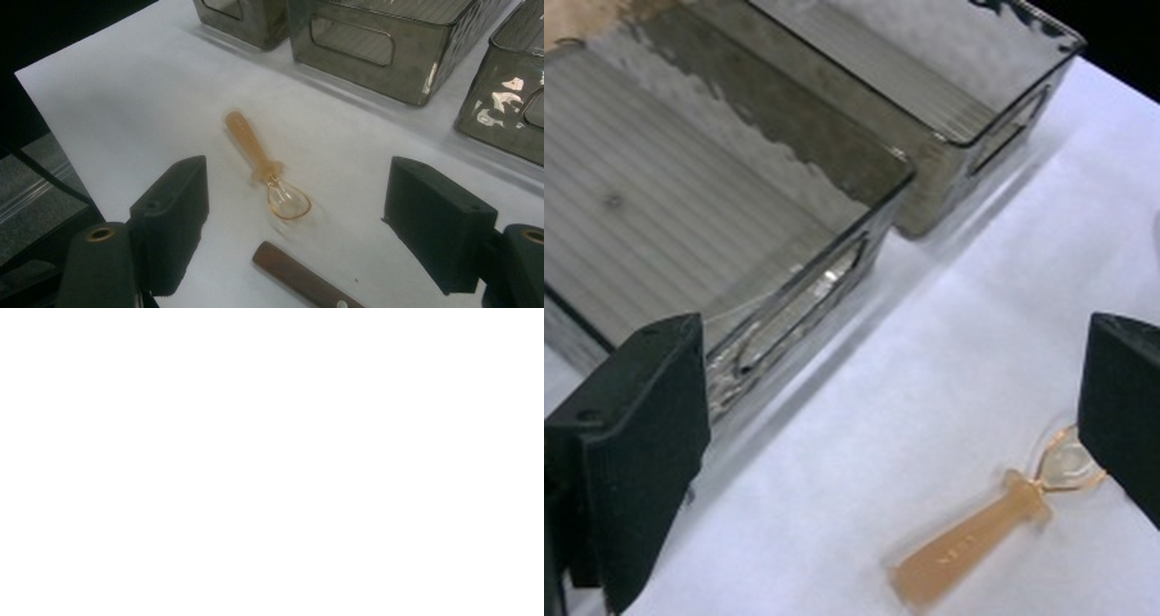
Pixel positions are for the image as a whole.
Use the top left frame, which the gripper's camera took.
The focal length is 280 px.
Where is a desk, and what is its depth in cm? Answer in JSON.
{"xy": [130, 108], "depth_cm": 31.7}
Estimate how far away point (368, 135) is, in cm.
23.6
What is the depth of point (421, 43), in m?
0.199
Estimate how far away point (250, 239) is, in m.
0.198
